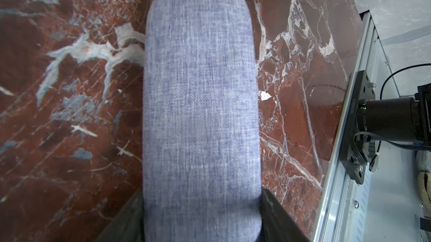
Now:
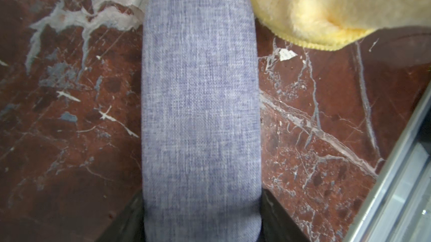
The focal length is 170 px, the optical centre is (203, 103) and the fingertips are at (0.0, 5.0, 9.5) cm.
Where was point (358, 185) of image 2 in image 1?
[312, 198]
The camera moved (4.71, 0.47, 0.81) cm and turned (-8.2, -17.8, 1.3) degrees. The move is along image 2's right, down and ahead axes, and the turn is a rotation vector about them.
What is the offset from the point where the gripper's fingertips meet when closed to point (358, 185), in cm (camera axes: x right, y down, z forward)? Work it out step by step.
In image 1: (312, 198)
Lens distortion: small
With the camera's turn undone = (312, 198) rotated by (8.2, 17.8, -1.3) degrees = (397, 188)
Shift in x = 397 - 358 = 39 px
Pixels from centre = 397 - 203 = 194 px
Depth = (focal length * move right - pixels from centre * move ahead) / shift = (170 * 4.71 - 194 * 0.81) / 39 = (800.7 - 157.14) / 39 = 643.56 / 39 = 16.5 cm
Right of the camera ≈ 15.1 cm
Down from the camera ≈ 7.5 cm
From the fingertips = (right, down, depth) - fingertips = (15.1, 7.5, 16.5) - (0.0, 5.0, 9.5) = (15.1, 2.5, 7.0) cm
Between the fingers? no
